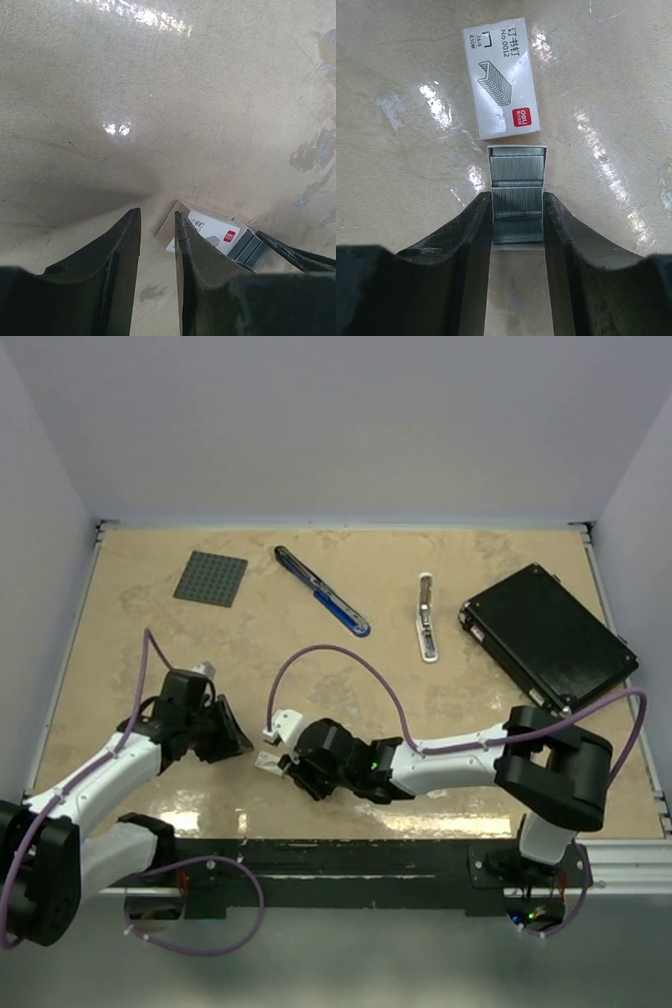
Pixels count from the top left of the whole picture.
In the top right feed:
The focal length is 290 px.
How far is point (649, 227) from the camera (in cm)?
15.7
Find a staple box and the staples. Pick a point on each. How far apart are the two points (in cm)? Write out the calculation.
Staple box: at (500, 79), depth ≈ 13.6 cm
Staples: at (516, 172), depth ≈ 14.1 cm
Offset across the image ≈ 4.5 cm
Depth offset = 14.1 - 13.6 = 0.5 cm
Straight-line distance = √(offset across the image² + depth offset²) = √(4.5² + 0.5²) = 4.5 cm
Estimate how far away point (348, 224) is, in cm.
16.3
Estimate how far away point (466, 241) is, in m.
0.083
